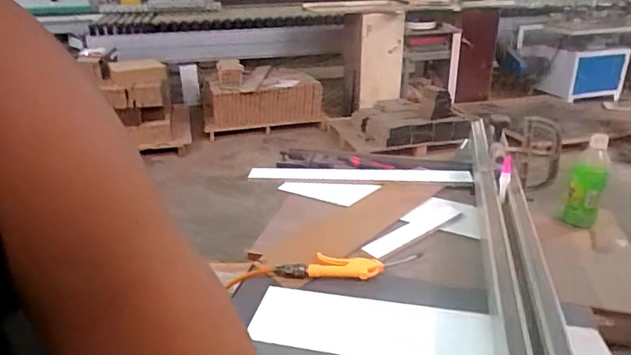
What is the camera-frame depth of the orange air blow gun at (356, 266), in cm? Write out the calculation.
Edge pixels: (273, 272), (422, 254)
Physical size across the line of sight ≈ 28.7 cm
Size in pixels = √((422 - 273)² + (272 - 254)²) = 150 px
Focal length ≈ 470 px
Depth = focal length × physical size / size in pixels = 470 × 28.7 / 150 = 89.9 cm
